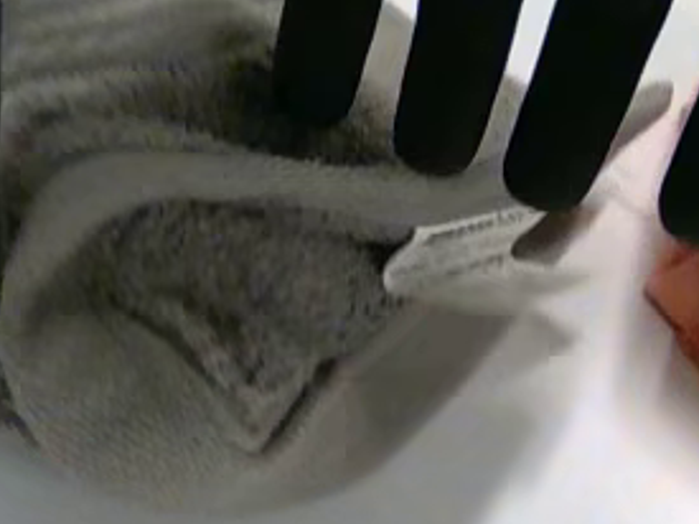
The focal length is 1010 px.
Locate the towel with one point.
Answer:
(171,281)

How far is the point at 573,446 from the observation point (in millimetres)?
206

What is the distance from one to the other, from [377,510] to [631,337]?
0.338ft

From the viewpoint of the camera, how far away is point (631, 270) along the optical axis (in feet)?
0.866

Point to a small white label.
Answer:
(453, 250)

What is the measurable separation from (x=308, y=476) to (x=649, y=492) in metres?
0.087

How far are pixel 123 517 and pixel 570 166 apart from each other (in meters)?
0.079

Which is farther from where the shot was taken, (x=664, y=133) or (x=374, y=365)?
(x=664, y=133)

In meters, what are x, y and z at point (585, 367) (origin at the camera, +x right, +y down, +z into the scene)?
(0.053, 0.024, 0.226)

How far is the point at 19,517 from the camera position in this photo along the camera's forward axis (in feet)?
0.433

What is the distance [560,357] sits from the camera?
224 mm

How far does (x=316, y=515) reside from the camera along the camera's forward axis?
0.159m

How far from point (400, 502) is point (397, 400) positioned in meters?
0.020

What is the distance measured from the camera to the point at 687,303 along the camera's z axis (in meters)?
0.250

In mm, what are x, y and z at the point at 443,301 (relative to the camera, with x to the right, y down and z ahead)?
(20, 8, 210)

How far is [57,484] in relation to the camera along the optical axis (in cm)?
13.8

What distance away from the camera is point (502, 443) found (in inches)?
7.66
